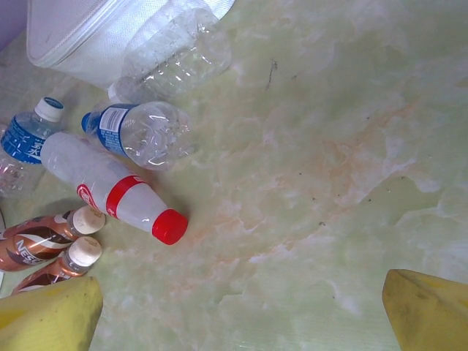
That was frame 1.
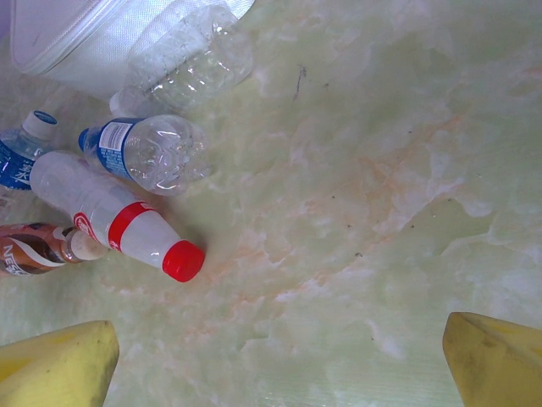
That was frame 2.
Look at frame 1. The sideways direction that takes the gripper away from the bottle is right.
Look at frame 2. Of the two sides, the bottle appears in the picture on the left.
